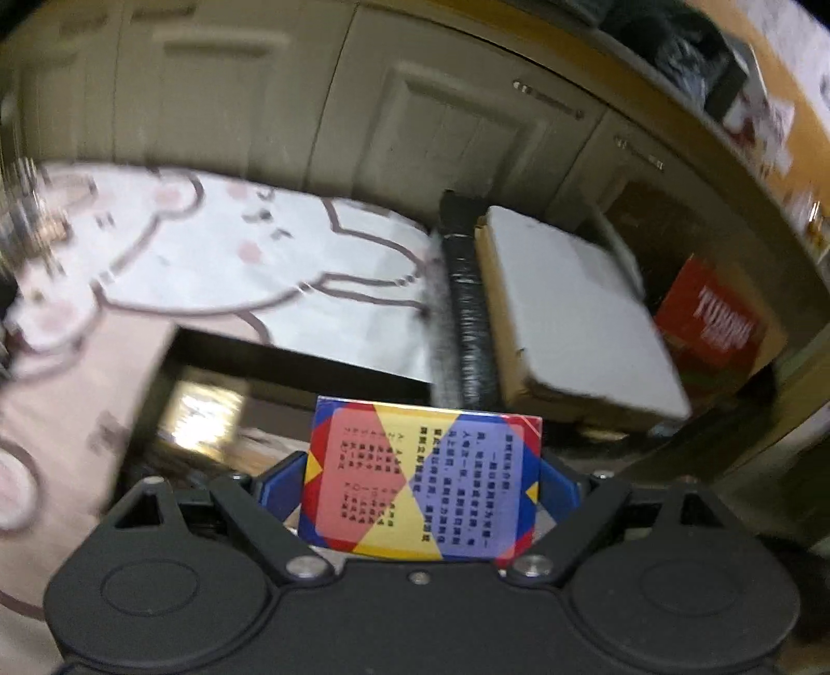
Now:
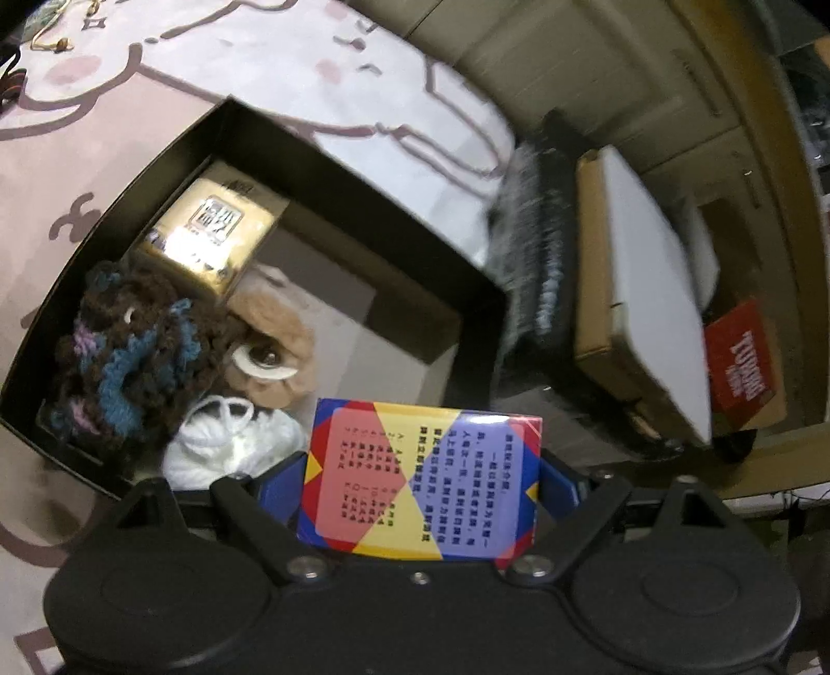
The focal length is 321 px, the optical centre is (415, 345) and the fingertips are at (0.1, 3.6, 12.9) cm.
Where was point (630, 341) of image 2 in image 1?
[538, 378]
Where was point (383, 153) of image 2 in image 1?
[313, 308]
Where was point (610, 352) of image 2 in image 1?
[528, 392]
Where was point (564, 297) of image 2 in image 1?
[485, 362]
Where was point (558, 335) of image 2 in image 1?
[489, 394]
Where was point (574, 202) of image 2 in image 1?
[478, 271]
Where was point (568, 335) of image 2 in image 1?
[496, 390]
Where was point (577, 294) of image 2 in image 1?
[495, 354]
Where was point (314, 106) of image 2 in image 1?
[246, 289]
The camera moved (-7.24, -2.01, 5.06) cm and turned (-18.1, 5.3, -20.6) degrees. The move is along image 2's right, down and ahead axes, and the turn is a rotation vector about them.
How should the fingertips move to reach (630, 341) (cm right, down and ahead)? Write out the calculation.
Same point in image 1: (538, 378)
Lens distortion: too large to triangulate
Depth by eye ≈ 17.6 cm
Right of the camera ≈ 14.1 cm
Down from the camera ≈ -0.3 cm
From the fingertips = (right, down, depth) - fingertips = (14.1, -0.3, 17.6) - (0.1, 3.6, 12.9) = (14.0, -3.9, 4.7) cm
Between the fingers? no
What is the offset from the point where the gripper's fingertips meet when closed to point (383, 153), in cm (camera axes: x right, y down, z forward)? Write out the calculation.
Same point in image 1: (313, 308)
Lens distortion: noticeable, but triangulation still works here
Corrected for the turn = (313, 308) rotated by (18.1, -5.3, 20.6) degrees = (308, 150)
Parallax in x = 308 - 383 = -75 px
Pixels from centre = 308 - 415 = -107 px
Depth = (focal length · move right - pixels from centre · move ahead) / parallax = (321 · (-7.24) - (-107) · 5.06) / (-75) = (-2324.04 - (-541.42)) / (-75) = -1782.62 / (-75) = 23.8 cm
Right of the camera ≈ -2.7 cm
Down from the camera ≈ -16.4 cm
From the fingertips = (right, down, depth) - fingertips = (-2.7, -16.4, 23.8) - (0.1, 3.6, 12.9) = (-2.8, -20.0, 10.9) cm
Between the fingers? no
